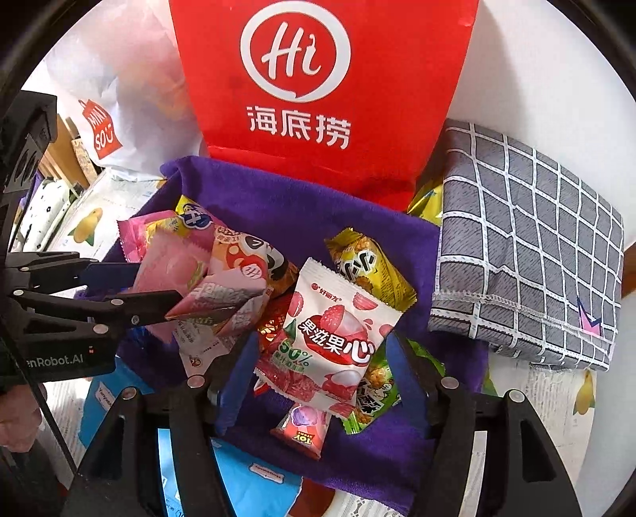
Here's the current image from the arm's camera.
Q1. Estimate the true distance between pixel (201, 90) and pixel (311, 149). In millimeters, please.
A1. 121

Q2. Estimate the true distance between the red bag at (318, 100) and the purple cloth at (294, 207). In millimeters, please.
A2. 102

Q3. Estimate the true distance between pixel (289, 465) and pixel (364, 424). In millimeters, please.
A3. 56

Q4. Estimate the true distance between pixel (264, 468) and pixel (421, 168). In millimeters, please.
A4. 231

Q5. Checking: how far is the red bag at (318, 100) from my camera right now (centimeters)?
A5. 14.5

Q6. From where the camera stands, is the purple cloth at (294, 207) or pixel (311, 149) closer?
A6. pixel (311, 149)

